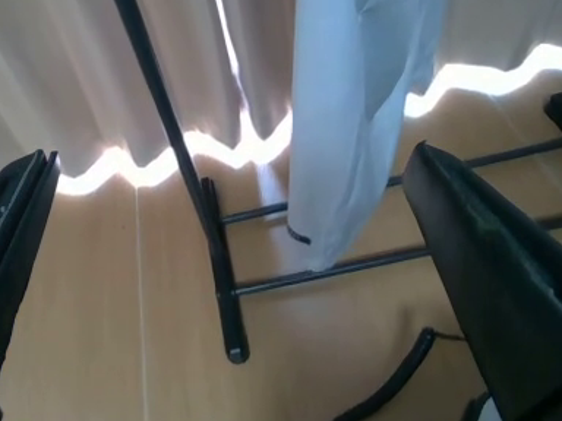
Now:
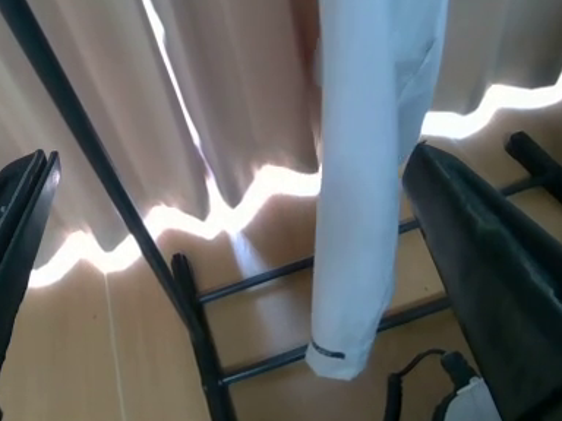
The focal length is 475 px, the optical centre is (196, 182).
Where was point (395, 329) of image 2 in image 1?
[404, 265]
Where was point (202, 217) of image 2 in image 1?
[232, 145]
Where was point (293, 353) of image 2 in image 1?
[300, 275]
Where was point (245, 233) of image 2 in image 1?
[272, 165]
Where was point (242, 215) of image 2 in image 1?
[271, 148]
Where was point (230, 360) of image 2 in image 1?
[243, 276]
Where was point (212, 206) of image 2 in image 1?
[243, 137]
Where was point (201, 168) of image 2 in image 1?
[237, 99]
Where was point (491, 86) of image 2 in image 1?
[538, 45]
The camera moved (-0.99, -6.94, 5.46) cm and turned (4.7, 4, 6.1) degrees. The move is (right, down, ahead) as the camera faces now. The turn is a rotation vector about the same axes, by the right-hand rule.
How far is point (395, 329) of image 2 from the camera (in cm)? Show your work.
Same point in image 1: (404, 265)
Lens distortion: small
With the camera's turn undone = (404, 265) rotated by (-4.7, -4, -6.1) degrees = (378, 282)
Parallax in y = 282 - 329 = -47 px
Pixels from centre = 282 - 182 = 100 px
Depth = (focal length × move down - pixels from centre × move ahead) / parallax = (475 × (-6.94) - 100 × 5.46) / (-47) = (-3296.5 - 546) / (-47) = -3842.5 / (-47) = 81.8 cm
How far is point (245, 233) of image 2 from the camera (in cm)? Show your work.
Same point in image 1: (272, 165)
Lens distortion: small
With the camera's turn undone = (272, 165) rotated by (-4.7, -4, -6.1) degrees = (238, 198)
Parallax in y = 198 - 233 = -35 px
Pixels from centre = 198 - 182 = 16 px
Depth = (focal length × move down - pixels from centre × move ahead) / parallax = (475 × (-6.94) - 16 × 5.46) / (-35) = (-3296.5 - 87.36) / (-35) = -3383.86 / (-35) = 96.7 cm
